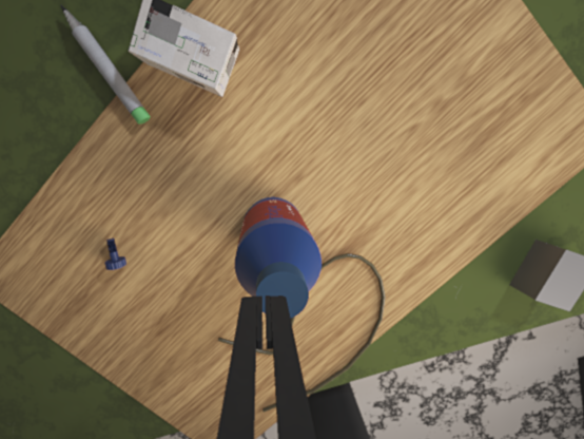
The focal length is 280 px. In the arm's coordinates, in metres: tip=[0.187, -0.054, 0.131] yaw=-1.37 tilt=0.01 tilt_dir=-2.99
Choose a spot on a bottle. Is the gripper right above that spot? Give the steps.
Bottle: pixel (277, 253)
Spot straight below the gripper: (262, 252)
Error right in the image ≈ 0.009 m
Error up in the image ≈ 0.000 m
Image right, in the arm's axes = (cos(yaw), sin(yaw)) = (cos(-1.37), sin(-1.37)) = (0.199, -0.980)
Image up, in the arm's axes = (-sin(yaw), cos(yaw)) = (0.980, 0.199)
Move = error right * image right + error up * image up = 0.009 * (0.199, -0.980) + 0.000 * (0.980, 0.199) = (0.002, -0.009) m
New position = tip + move = (0.187, -0.054) + (0.002, -0.009) = (0.189, -0.063) m
Distance to move = sqrt(0.002^2 + (-0.009)^2) = 0.009 m
Lined up (within 0.02 m)? 0.009 < 0.02, so yes
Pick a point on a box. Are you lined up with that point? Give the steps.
Box: pixel (183, 44)
Spot straight below the gripper: (262, 252)
Error right in the image ≈ -0.058 m
Error up in the image ≈ 0.142 m
Image right, in the arm's axes = (cos(yaw), sin(yaw)) = (cos(-1.37), sin(-1.37)) = (0.199, -0.980)
Image up, in the arm's axes = (-sin(yaw), cos(yaw)) = (0.980, 0.199)
Move = error right * image right + error up * image up = -0.058 * (0.199, -0.980) + 0.142 * (0.980, 0.199) = (0.128, 0.085) m
New position = tip + move = (0.187, -0.054) + (0.128, 0.085) = (0.315, 0.031) m
Distance to move = sqrt(0.128^2 + 0.085^2) = 0.154 m
Lined up (within 0.02 m)? 0.154 >= 0.02, so no
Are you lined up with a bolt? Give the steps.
Bolt: pixel (114, 256)
Spot straight below the gripper: (262, 252)
Error right in the image ≈ -0.149 m
Error up in the image ≈ -0.041 m
Image right, in the arm's axes = (cos(yaw), sin(yaw)) = (cos(-1.37), sin(-1.37)) = (0.199, -0.980)
Image up, in the arm's axes = (-sin(yaw), cos(yaw)) = (0.980, 0.199)
Move = error right * image right + error up * image up = -0.149 * (0.199, -0.980) + (-0.041) * (0.980, 0.199) = (-0.070, 0.138) m
New position = tip + move = (0.187, -0.054) + (-0.070, 0.138) = (0.117, 0.084) m
Distance to move = sqrt((-0.070)^2 + 0.138^2) = 0.155 m
Lined up (within 0.02 m)? 0.155 >= 0.02, so no
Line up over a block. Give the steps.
Block: pixel (553, 274)
Spot straight below the gripper: (262, 252)
Error right in the image ≈ 0.287 m
Error up in the image ≈ -0.065 m
Image right, in the arm's axes = (cos(yaw), sin(yaw)) = (cos(-1.37), sin(-1.37)) = (0.199, -0.980)
Image up, in the arm's axes = (-sin(yaw), cos(yaw)) = (0.980, 0.199)
Move = error right * image right + error up * image up = 0.287 * (0.199, -0.980) + (-0.065) * (0.980, 0.199) = (-0.007, -0.294) m
New position = tip + move = (0.187, -0.054) + (-0.007, -0.294) = (0.180, -0.348) m
Distance to move = sqrt((-0.007)^2 + (-0.294)^2) = 0.294 m
Lined up before moving (within 0.02 m)? 0.294 >= 0.02, so no
